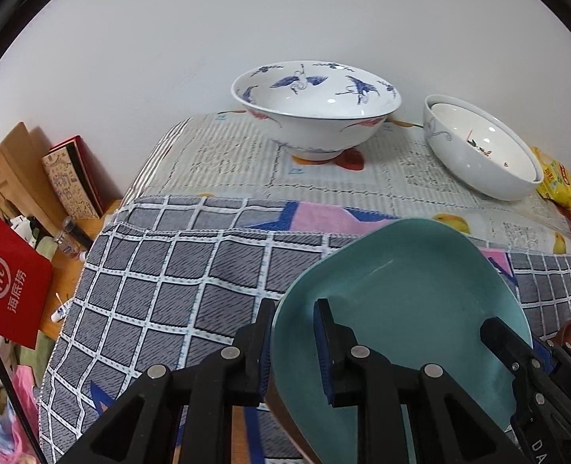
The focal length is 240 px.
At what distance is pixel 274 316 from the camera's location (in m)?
0.109

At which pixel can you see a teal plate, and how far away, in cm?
(408, 298), 13.5 cm

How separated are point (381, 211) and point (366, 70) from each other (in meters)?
0.227

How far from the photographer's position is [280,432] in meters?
0.112

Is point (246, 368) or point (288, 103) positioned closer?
point (246, 368)

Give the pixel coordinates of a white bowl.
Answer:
(482,156)

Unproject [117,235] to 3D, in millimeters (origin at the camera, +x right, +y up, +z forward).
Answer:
(-172, -1, 205)

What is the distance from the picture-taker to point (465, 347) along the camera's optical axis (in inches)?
4.46

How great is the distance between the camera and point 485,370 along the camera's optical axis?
9.9cm

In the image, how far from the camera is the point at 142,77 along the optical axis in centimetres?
29.7

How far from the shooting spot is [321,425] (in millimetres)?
91

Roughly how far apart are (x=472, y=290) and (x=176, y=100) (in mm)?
459

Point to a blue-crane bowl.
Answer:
(317, 108)

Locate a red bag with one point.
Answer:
[9,282]

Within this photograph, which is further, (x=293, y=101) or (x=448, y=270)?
(x=293, y=101)

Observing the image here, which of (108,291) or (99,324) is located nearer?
(99,324)

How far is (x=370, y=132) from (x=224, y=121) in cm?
22.0

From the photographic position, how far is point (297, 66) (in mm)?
276

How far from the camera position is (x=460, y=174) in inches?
8.83

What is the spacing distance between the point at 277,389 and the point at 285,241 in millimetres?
113

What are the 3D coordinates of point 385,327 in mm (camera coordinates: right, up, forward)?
(59, -56, 126)
